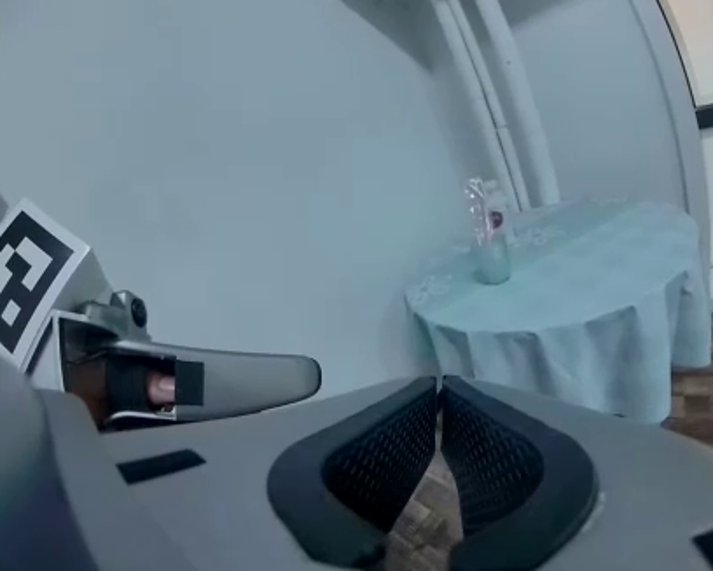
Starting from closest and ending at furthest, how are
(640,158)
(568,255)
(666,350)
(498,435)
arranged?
(498,435)
(666,350)
(568,255)
(640,158)

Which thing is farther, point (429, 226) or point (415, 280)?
point (429, 226)

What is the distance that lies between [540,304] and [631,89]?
1041 millimetres

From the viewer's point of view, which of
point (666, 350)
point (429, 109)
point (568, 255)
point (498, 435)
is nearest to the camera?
point (498, 435)

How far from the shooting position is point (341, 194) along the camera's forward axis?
905 millimetres

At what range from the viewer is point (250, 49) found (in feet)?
2.303

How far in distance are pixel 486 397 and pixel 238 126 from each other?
2.993 ft

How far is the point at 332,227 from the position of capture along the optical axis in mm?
893

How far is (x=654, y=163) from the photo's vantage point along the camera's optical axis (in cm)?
53.2

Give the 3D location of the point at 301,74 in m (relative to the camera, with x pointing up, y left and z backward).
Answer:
(0.730, 0.243, -0.798)

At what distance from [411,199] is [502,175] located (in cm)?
41.4

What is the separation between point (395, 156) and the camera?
1.014 meters

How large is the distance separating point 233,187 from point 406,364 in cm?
85.9

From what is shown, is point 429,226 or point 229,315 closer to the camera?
point 229,315

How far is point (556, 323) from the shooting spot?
12.32 inches

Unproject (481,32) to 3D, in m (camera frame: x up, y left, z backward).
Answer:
(1.033, -0.435, -0.701)

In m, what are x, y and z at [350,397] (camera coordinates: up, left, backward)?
(-0.039, 0.003, -0.093)

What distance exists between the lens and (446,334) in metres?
0.486

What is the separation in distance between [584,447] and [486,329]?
0.391 metres

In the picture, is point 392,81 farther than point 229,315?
Yes

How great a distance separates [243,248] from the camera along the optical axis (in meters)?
0.761

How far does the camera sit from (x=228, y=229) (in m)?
0.737

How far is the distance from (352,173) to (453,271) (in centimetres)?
52.1
